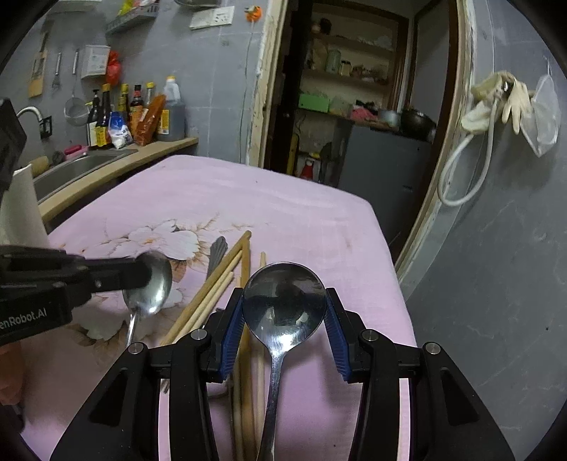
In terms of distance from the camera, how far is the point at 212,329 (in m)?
0.083

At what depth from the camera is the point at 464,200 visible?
0.546 m

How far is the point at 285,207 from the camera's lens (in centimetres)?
32.1

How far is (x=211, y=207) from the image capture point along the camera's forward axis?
29.2cm

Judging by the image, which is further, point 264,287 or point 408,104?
point 408,104

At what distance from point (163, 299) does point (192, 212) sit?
171 millimetres

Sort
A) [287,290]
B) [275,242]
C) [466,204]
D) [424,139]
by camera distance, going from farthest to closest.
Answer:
1. [424,139]
2. [466,204]
3. [275,242]
4. [287,290]

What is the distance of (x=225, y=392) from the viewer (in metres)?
0.110

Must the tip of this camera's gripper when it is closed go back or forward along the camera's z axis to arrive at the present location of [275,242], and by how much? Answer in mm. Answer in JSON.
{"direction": "forward", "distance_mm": 119}

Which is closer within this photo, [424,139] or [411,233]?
[411,233]

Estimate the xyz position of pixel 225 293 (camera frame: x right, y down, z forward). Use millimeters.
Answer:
(-48, 48, 180)

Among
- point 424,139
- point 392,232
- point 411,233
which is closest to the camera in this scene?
point 411,233

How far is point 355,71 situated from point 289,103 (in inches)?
31.71

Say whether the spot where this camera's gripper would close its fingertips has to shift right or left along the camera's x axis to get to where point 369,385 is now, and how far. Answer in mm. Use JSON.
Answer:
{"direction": "right", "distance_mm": 26}

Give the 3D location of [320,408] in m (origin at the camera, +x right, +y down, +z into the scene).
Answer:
(0.025, 0.109, 0.106)

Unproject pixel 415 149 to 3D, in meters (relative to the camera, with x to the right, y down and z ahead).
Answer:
(0.698, -0.454, 0.913)

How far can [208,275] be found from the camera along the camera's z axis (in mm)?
196

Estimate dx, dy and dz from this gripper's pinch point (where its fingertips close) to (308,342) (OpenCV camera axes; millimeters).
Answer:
(19, 41, 18)

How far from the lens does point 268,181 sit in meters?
0.382

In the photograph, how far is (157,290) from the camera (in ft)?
0.410

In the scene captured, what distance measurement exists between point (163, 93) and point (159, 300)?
79.0 centimetres

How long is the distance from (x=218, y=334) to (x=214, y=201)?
25.5 centimetres

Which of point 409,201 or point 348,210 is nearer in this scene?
point 348,210

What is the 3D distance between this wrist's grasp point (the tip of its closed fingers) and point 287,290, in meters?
0.028

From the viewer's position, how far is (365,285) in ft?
0.662

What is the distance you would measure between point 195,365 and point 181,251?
173 mm

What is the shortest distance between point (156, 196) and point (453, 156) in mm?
759
